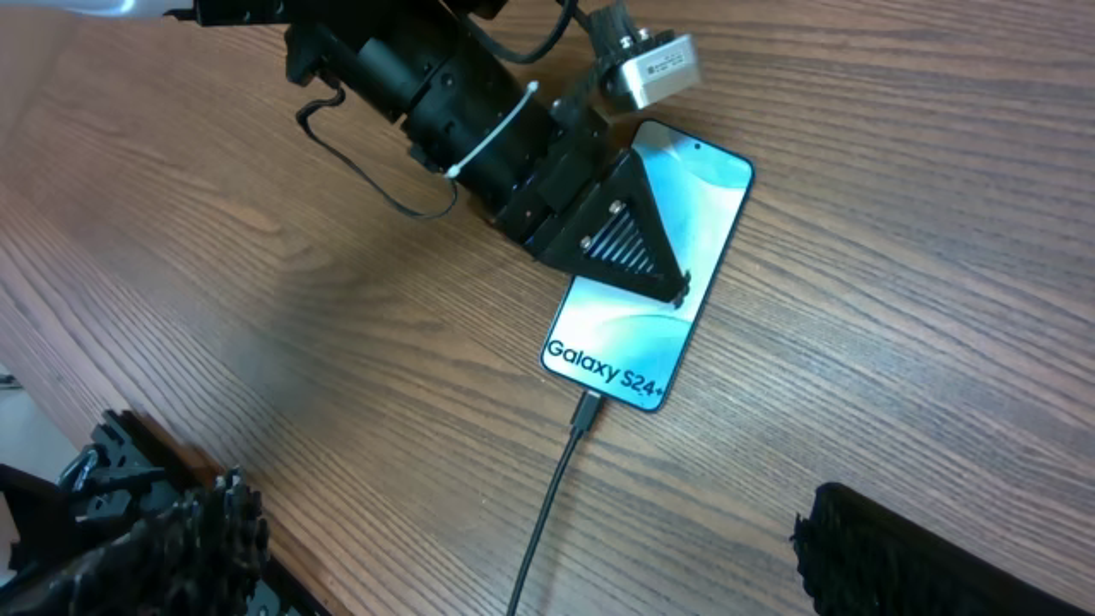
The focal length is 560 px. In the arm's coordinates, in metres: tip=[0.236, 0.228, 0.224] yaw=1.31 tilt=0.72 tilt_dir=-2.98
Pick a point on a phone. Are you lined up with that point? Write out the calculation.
Phone: pixel (621, 332)
Spot straight below the gripper: (684, 454)
Error right in the image ≈ -0.032 m
Error up in the image ≈ 0.070 m
Image right, in the arm's axes = (cos(yaw), sin(yaw)) = (cos(1.31), sin(1.31)) = (0.258, 0.966)
Image up, in the arm's axes = (-sin(yaw), cos(yaw)) = (-0.966, 0.258)
Move = error right · image right + error up · image up = -0.032 · (0.258, 0.966) + 0.070 · (-0.966, 0.258) = (-0.076, -0.013) m
New position = tip + move = (0.236, 0.228) + (-0.076, -0.013) = (0.160, 0.215) m
Distance to move = √((-0.076)² + (-0.013)²) = 0.077 m
Lined up (within 0.02 m)? 0.077 ≥ 0.02, so no
